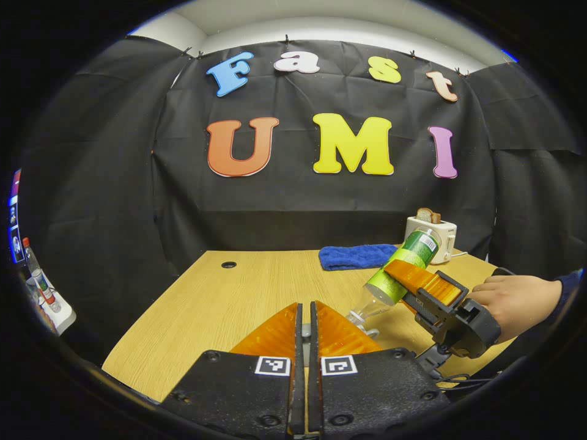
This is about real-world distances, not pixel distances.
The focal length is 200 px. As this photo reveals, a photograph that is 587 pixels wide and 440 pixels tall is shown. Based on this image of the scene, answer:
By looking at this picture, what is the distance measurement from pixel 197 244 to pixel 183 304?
0.424 m

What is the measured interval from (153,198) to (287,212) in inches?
22.72

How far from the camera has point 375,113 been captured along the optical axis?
2.172 feet

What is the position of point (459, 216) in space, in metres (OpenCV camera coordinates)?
(0.785, -0.027, 0.682)

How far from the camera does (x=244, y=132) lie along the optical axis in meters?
0.697

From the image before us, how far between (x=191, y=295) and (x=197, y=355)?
0.723 feet

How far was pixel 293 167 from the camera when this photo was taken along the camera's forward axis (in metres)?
0.706

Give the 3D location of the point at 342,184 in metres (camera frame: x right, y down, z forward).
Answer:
(0.181, -0.153, 0.706)

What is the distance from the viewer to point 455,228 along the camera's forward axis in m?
0.485

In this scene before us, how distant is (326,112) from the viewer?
673 mm

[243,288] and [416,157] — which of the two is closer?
[243,288]

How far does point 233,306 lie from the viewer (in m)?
0.384

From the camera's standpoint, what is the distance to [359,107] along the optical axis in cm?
66.2

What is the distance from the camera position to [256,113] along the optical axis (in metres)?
0.691

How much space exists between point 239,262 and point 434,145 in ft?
3.247

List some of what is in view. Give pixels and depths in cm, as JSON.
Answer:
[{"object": "toaster", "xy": [447, 232], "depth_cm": 48.4}, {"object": "blue cloth", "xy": [356, 256], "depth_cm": 60.2}]

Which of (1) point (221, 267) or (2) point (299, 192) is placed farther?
(2) point (299, 192)

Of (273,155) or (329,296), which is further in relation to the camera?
(273,155)
